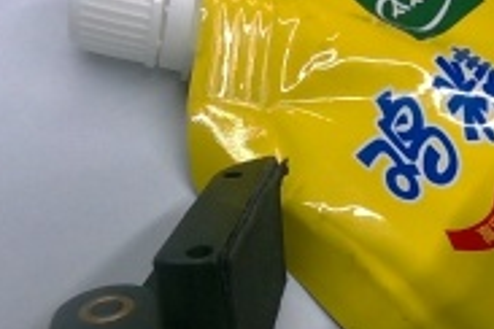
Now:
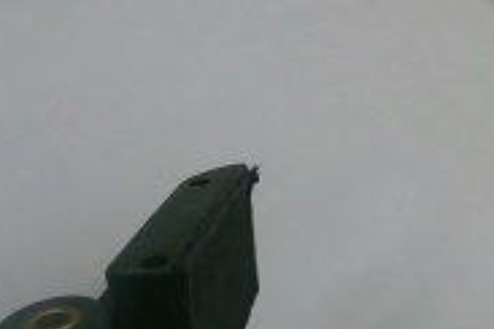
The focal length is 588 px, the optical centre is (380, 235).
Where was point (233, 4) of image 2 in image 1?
out of view
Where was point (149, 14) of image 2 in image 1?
out of view
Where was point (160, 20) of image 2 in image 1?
out of view
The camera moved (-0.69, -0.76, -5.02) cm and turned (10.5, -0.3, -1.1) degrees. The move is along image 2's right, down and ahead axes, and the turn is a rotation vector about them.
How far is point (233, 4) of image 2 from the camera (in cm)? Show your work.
Match in image 1: out of view, so can't triangulate
Depth by eye ≈ 22.0 cm
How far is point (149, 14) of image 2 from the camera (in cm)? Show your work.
Match in image 1: out of view, so can't triangulate
Depth by eye ≈ 20.1 cm
